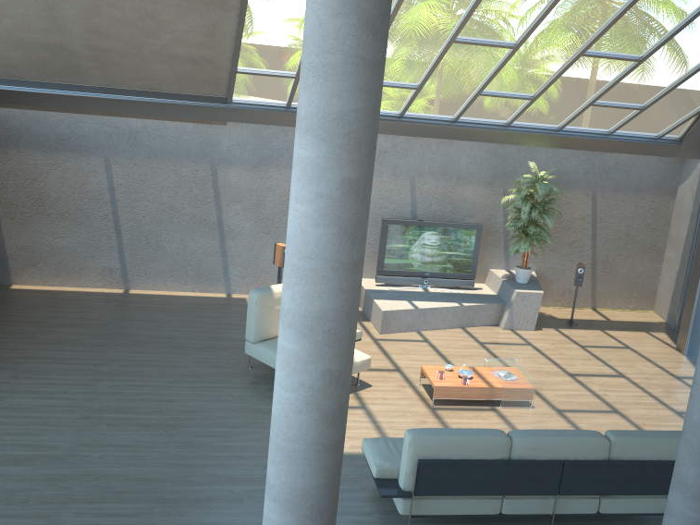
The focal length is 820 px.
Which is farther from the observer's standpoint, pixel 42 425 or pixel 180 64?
pixel 180 64

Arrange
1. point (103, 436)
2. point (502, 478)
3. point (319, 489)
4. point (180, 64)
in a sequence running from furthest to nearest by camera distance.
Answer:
point (180, 64) → point (103, 436) → point (502, 478) → point (319, 489)

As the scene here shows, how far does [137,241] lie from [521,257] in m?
6.03

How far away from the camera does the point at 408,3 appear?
825cm

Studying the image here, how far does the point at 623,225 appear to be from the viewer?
13411mm

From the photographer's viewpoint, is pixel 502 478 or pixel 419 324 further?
pixel 419 324

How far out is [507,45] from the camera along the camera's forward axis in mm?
9057

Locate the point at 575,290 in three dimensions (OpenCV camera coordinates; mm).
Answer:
(3483, 434, 12704)

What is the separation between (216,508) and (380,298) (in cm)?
550

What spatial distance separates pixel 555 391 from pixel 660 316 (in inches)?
176

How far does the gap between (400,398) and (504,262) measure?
14.8 ft

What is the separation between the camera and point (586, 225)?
13.3 m

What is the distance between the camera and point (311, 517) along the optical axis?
409 centimetres

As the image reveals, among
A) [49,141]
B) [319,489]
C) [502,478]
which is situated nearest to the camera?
[319,489]

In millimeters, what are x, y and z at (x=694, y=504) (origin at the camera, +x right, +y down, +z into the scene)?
(1905, 1335, 4575)

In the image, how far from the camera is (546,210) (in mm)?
12245

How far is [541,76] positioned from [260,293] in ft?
14.0

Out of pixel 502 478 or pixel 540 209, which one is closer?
pixel 502 478

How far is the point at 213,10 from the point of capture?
8473 mm

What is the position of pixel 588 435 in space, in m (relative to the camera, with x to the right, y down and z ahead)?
(1.99, 1.44, 6.88)

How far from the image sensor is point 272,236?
12.4m

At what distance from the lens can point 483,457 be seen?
263 inches

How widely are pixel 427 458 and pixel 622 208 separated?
8108mm
